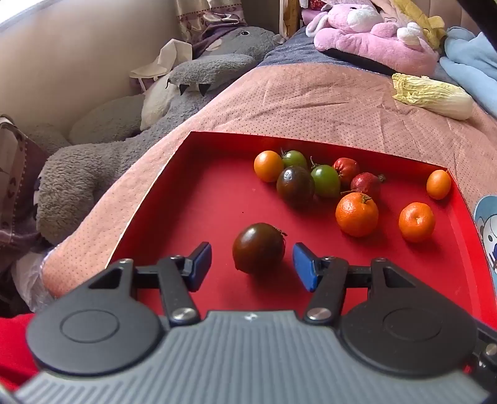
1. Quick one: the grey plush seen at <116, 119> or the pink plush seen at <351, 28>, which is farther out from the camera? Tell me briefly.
The grey plush is the farther one.
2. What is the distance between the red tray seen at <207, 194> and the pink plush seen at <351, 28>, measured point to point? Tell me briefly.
Close to 60.8 cm.
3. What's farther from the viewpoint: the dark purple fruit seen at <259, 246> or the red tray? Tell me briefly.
The red tray is further.
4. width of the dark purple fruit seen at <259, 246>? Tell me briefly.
About 3.8 cm, judging by the image.
